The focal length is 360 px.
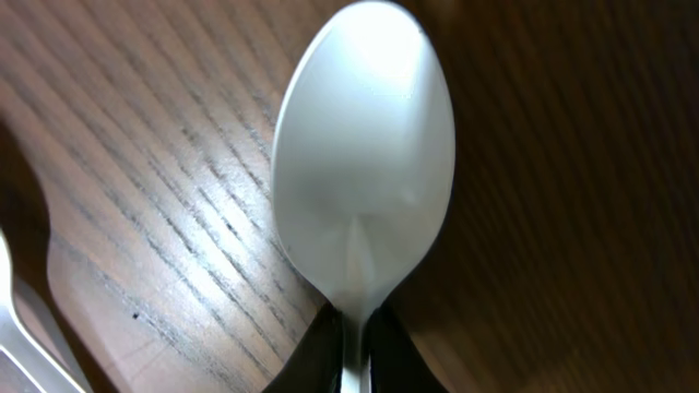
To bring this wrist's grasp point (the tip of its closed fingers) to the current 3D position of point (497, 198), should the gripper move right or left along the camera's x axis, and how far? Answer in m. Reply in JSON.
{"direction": "right", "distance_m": 0.036}

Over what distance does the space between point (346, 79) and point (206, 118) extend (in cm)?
3.3

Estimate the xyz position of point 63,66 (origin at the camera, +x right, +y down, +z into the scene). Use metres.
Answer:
(-0.063, -0.029, 0.076)

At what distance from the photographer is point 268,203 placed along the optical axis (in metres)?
0.086

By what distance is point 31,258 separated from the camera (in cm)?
9.0

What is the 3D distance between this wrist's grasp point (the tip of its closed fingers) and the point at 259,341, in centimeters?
2.7

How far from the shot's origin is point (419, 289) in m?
0.095

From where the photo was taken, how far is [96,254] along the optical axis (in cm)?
9.0

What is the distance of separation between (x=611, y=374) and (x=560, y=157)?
72 mm

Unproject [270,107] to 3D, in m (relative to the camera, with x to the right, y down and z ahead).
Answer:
(-0.019, -0.020, 0.080)

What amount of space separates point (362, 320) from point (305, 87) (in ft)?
0.188

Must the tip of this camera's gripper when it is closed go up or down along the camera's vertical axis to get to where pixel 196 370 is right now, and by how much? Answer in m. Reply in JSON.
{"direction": "down", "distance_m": 0.017}

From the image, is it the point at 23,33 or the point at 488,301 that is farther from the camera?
the point at 488,301

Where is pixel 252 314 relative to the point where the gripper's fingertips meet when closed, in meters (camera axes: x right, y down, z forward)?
(-0.027, -0.001, 0.002)

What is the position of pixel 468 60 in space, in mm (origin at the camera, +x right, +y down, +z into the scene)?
(25, -30, 77)

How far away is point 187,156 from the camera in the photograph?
3.26 inches

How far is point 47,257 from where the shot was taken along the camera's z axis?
90 mm

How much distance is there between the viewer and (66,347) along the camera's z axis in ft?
0.326

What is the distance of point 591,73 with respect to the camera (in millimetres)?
78

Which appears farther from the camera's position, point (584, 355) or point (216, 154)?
point (584, 355)

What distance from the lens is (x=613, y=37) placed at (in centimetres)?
7.5

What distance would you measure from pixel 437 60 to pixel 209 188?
60 millimetres

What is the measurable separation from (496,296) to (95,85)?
111 millimetres

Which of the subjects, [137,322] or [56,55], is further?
[137,322]

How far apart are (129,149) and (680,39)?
0.125 meters
